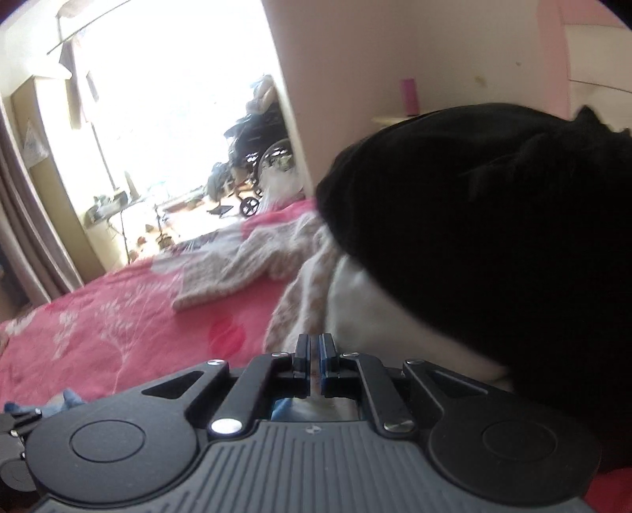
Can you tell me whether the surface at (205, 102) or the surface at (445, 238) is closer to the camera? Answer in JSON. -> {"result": "surface at (445, 238)"}
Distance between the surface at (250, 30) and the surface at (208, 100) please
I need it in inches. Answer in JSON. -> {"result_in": 28.9}
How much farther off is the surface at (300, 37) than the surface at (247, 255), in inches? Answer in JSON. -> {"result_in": 26.4}
